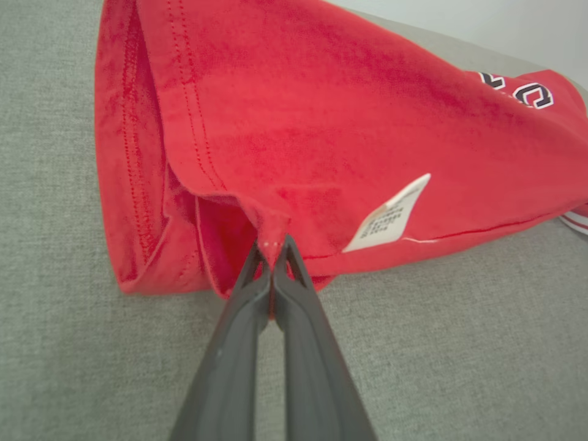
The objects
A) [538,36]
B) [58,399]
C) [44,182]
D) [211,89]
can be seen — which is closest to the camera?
[58,399]

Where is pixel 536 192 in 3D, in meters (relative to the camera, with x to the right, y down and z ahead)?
(0.144, -0.017, 0.186)

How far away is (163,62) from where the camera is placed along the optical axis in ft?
0.40

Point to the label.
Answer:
(389,212)

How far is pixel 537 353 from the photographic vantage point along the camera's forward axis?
16.7 centimetres

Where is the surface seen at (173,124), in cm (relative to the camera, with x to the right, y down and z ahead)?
(-5.1, -4.0, 12.1)

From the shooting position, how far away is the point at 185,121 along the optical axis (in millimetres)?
123

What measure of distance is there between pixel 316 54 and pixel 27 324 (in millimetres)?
162

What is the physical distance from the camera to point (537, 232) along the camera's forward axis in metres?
0.20

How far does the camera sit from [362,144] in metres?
0.15

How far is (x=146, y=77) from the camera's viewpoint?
0.13 metres

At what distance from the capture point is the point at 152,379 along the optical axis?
9.6cm

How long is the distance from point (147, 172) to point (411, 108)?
0.14 meters

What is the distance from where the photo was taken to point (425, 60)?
15.6 cm

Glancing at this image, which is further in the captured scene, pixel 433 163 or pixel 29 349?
pixel 433 163

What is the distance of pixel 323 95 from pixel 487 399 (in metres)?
0.17

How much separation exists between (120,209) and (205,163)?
0.04m

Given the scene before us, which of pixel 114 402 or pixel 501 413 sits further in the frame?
pixel 501 413
